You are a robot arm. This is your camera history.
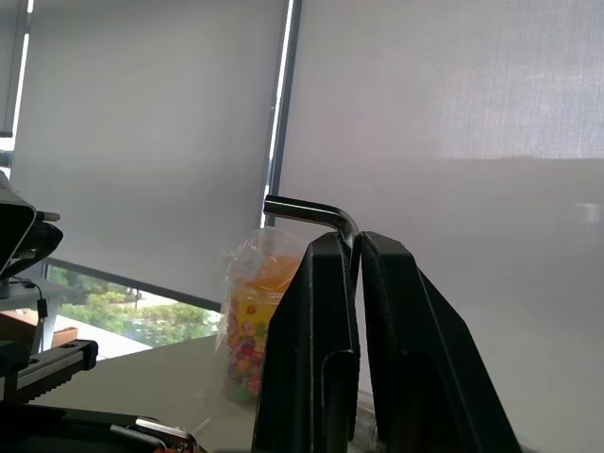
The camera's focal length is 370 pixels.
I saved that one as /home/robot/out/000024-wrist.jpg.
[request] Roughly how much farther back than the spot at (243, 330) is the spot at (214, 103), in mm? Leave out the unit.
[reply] 330
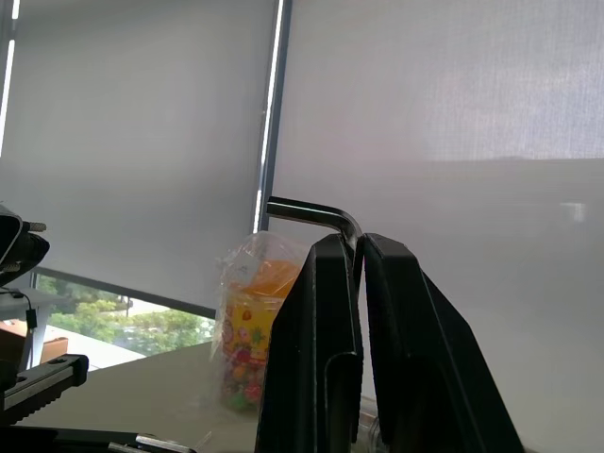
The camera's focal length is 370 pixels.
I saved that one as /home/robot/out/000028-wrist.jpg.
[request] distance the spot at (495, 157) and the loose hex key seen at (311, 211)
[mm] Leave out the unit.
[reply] 579
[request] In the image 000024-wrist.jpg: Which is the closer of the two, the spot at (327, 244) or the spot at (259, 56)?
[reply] spot at (327, 244)
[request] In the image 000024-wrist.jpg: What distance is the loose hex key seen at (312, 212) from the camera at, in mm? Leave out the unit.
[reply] 101
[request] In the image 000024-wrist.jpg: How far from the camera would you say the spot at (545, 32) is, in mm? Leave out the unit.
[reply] 543
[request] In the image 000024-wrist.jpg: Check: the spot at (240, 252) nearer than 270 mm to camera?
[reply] no
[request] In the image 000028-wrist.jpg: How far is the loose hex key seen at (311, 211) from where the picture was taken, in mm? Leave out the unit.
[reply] 102
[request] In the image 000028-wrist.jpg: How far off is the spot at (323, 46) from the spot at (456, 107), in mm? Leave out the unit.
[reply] 293
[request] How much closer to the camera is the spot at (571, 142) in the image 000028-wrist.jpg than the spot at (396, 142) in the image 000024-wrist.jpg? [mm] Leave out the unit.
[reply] 125
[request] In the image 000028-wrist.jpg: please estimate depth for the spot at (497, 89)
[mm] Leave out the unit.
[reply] 576
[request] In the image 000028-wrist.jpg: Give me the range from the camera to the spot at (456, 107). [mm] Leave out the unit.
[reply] 607
